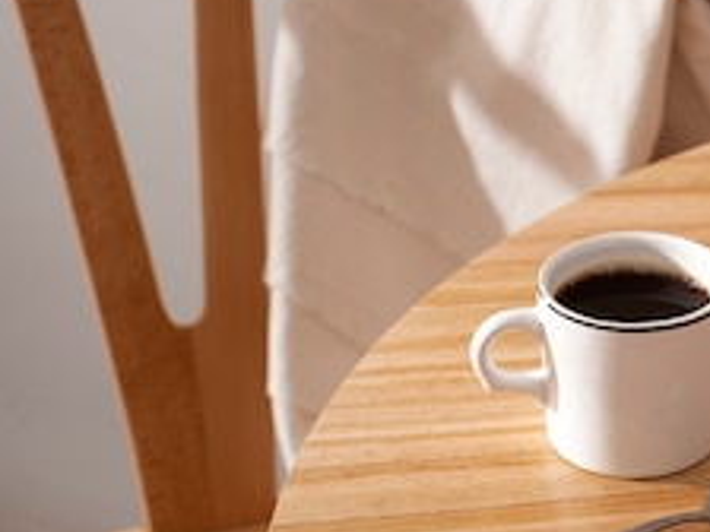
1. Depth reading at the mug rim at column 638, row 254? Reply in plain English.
1.32 m.
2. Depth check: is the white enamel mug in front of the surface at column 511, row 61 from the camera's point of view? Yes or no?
Yes
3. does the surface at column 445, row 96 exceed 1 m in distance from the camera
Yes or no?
Yes
